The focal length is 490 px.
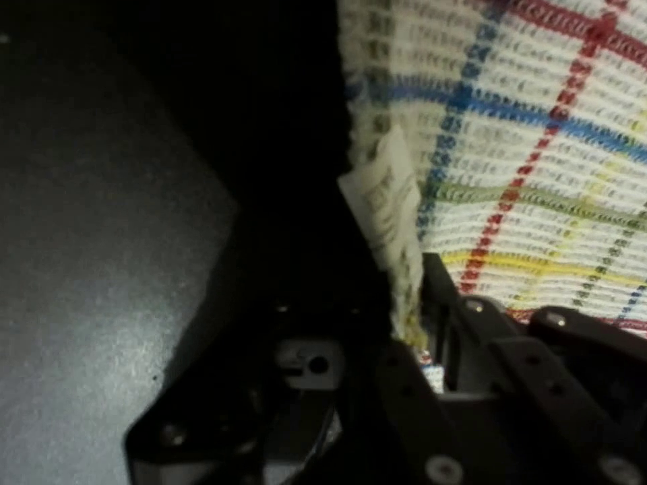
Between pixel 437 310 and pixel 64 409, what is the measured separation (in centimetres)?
12.2

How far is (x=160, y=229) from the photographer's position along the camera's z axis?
14.0cm

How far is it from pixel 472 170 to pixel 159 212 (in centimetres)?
9.7

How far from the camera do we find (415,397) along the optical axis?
0.287 feet

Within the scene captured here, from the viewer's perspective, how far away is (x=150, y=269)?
0.145 m

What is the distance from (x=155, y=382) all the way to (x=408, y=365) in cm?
10.4

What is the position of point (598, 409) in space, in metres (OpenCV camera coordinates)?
(0.046, 0.028, 0.082)

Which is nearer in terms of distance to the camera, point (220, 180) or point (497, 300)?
point (220, 180)

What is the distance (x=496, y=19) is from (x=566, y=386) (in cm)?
10.2

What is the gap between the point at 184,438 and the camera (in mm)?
84

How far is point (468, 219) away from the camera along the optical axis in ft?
0.557

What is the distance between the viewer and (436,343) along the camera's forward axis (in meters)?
0.104

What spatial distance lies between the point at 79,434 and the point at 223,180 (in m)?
0.102

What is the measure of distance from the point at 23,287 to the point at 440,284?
11.6 centimetres

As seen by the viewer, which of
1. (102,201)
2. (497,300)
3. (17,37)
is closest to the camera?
(17,37)

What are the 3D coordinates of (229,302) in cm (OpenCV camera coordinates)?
(-3.1, 1.9, 16.1)

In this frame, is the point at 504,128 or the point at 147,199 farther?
the point at 504,128

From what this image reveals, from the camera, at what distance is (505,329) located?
4.61 inches

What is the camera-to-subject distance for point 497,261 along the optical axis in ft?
0.613

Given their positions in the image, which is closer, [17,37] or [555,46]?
[17,37]

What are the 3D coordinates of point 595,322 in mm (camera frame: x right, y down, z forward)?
(66, 19, 120)

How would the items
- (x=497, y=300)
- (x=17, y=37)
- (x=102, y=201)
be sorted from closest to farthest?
(x=17, y=37)
(x=102, y=201)
(x=497, y=300)

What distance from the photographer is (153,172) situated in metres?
0.132
